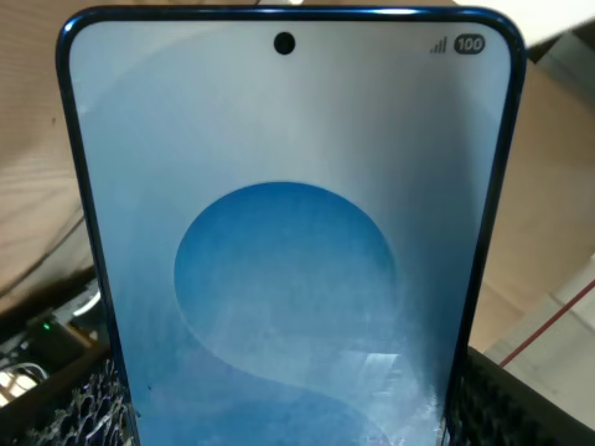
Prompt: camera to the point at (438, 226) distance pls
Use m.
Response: 0.073

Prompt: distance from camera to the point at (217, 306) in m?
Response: 0.080

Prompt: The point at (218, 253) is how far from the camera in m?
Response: 0.076

